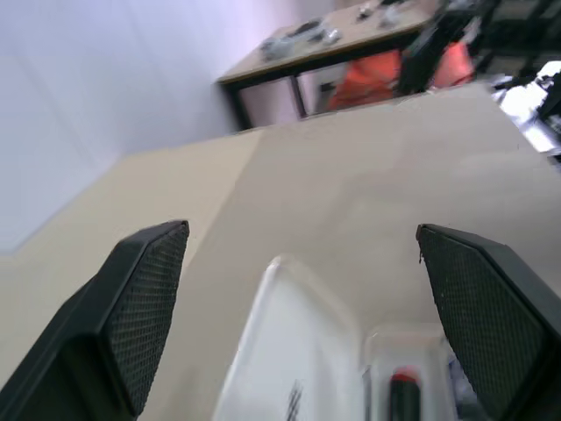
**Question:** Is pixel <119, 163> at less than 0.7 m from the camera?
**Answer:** no

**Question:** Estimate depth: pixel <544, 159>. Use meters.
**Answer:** Roughly 0.411 m.

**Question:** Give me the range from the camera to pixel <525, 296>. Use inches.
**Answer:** 2.4 in.

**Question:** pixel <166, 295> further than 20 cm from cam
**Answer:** no

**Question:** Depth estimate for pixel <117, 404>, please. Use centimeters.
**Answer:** That's 6.4 cm.

